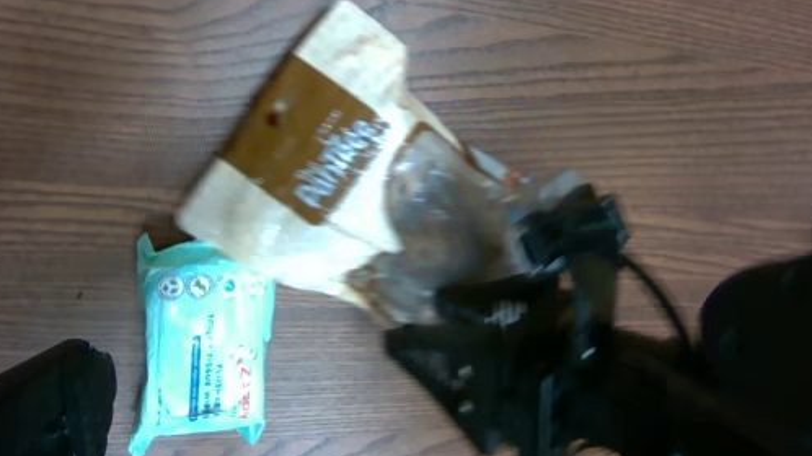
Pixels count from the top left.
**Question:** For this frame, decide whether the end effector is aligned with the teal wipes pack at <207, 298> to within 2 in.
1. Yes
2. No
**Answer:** 2

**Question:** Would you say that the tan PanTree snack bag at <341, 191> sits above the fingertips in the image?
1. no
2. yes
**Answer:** 2

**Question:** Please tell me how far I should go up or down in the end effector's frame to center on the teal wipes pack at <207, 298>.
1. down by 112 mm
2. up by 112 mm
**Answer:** 1

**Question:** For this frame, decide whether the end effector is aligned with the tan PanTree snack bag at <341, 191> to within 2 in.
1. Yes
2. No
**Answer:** 2

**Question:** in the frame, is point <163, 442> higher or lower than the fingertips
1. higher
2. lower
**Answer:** 2

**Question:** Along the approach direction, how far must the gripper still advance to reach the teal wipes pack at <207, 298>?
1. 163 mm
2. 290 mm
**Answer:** 1

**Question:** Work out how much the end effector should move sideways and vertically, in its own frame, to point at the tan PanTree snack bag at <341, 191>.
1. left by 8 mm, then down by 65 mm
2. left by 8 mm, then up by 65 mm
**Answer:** 1

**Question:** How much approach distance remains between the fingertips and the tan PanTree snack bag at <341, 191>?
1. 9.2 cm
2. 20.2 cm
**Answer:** 2

